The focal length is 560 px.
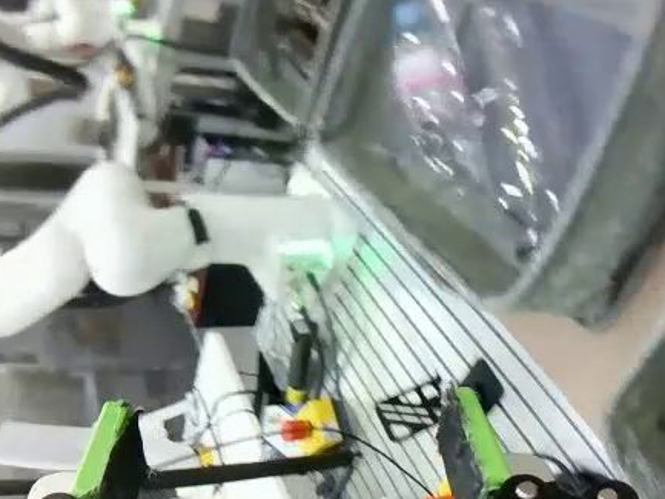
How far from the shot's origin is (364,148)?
50.3 centimetres

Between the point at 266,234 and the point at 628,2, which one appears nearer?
the point at 628,2

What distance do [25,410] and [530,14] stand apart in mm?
3610

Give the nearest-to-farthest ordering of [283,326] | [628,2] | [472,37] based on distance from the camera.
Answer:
[628,2] → [472,37] → [283,326]

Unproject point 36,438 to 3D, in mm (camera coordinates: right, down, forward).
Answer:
(-597, 382, 982)

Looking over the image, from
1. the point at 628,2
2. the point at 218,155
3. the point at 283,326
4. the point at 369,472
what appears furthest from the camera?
the point at 218,155

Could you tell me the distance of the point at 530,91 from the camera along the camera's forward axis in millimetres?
404

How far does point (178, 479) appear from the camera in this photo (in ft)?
1.802

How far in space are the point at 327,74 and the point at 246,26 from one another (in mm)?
275

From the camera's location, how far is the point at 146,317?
3825 mm

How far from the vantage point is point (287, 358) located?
999 mm

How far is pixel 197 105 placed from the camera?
2356 mm

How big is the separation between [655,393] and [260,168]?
228.2cm

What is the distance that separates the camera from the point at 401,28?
1.590ft

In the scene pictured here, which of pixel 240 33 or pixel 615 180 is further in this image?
pixel 240 33

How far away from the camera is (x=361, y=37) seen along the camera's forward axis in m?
0.476

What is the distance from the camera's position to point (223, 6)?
2.402 metres

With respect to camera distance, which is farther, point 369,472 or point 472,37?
point 369,472

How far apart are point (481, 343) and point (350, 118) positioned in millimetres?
311

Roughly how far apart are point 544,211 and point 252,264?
578 millimetres

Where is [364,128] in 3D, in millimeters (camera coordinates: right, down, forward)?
(31, -112, 512)

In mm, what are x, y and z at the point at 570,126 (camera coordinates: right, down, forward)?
(172, -89, 374)
